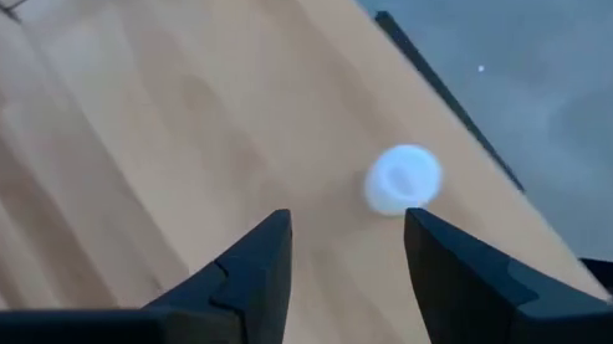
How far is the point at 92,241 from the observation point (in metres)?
0.406

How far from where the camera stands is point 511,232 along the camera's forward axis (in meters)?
0.253

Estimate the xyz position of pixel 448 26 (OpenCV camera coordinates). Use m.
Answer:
(0.482, -0.495, 1.330)

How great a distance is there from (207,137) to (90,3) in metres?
0.133

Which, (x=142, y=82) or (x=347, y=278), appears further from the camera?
(x=142, y=82)

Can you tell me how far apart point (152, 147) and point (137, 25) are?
91 millimetres

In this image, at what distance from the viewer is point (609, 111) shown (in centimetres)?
126.2

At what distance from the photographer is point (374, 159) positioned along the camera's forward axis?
0.263 m

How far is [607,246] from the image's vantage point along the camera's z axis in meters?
1.189

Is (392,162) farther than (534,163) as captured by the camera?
No

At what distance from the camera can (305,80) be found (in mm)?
273

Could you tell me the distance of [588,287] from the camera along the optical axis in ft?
0.797

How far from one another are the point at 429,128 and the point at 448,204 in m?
0.051

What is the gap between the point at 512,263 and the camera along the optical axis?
2.84 inches

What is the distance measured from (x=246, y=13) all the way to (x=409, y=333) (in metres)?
0.239

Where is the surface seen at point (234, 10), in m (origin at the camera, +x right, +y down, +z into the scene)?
(-0.051, -0.115, 0.282)

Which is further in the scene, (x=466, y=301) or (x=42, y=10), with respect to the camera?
(x=42, y=10)

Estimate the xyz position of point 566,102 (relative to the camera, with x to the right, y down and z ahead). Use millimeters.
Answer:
(847, -227, 1271)

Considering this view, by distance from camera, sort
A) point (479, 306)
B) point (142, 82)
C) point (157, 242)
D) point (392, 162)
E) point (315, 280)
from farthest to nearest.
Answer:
1. point (157, 242)
2. point (142, 82)
3. point (315, 280)
4. point (392, 162)
5. point (479, 306)

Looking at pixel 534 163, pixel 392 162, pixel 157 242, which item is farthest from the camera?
pixel 534 163

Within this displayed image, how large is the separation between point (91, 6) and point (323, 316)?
10.46 inches

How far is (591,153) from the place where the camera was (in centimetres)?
124.1

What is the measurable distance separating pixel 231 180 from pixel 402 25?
1.244m
